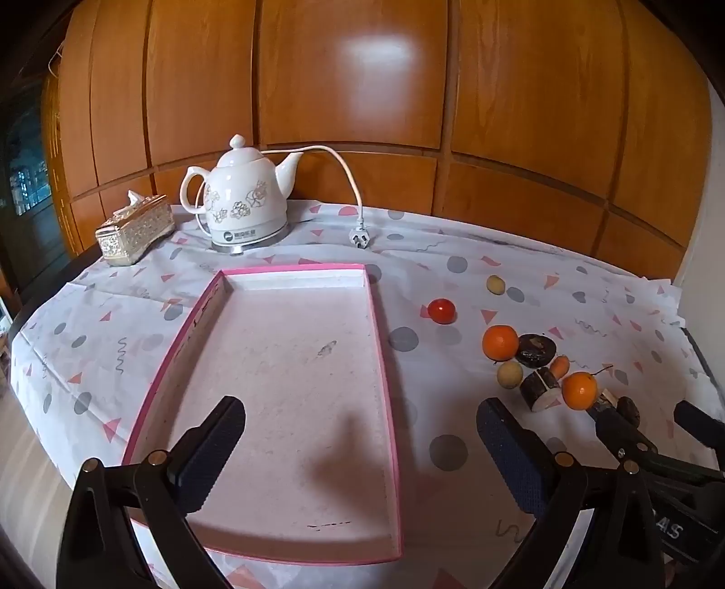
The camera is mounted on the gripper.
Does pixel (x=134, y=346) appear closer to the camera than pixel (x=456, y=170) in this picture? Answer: yes
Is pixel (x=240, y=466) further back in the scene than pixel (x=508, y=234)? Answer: no
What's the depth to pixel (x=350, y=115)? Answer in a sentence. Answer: Its depth is about 16.3 in.
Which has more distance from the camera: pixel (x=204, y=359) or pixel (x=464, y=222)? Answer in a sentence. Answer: That's pixel (x=464, y=222).
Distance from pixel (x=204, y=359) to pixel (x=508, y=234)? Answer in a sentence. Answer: I'd say 21.0 in.
